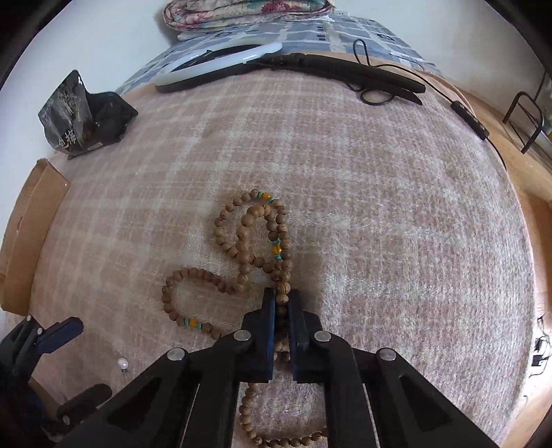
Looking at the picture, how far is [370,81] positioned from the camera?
0.613 ft

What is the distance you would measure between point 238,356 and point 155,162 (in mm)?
197

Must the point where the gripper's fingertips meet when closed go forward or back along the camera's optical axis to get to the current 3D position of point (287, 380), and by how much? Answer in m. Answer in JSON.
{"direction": "back", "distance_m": 0.030}

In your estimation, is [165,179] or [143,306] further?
[165,179]

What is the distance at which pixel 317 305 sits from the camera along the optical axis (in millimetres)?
113

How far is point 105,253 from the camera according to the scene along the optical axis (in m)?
0.146

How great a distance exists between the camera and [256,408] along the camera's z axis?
0.093 metres

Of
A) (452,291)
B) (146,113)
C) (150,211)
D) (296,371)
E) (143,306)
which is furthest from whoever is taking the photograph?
(146,113)

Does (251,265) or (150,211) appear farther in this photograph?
(150,211)

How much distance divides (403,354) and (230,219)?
5.54 inches

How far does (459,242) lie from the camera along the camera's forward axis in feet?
0.371

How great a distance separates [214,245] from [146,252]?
0.059m

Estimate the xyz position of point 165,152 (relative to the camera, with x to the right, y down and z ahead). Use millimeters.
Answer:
(-115, -89, 183)

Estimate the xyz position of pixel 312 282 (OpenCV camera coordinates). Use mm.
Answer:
(20, 24, 119)

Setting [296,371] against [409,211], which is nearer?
[296,371]

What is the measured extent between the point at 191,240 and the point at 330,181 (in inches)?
4.16

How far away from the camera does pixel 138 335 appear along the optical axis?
11.5 centimetres

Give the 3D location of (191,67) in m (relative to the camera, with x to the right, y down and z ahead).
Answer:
(-0.127, -0.256, 0.218)

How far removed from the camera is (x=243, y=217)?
128 millimetres

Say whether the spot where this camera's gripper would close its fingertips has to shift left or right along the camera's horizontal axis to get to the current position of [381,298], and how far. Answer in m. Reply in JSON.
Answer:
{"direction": "right", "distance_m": 0.060}

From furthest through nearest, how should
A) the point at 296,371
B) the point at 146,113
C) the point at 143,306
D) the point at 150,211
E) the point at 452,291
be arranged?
the point at 146,113, the point at 150,211, the point at 143,306, the point at 452,291, the point at 296,371

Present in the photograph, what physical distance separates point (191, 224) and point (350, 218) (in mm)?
110

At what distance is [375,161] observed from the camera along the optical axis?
0.485 ft

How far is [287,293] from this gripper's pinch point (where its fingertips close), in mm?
17

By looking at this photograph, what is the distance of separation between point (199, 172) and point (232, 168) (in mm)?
29

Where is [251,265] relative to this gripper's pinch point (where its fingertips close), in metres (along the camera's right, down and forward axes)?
(-0.017, -0.021, -0.003)

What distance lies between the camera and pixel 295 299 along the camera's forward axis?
0.107 meters
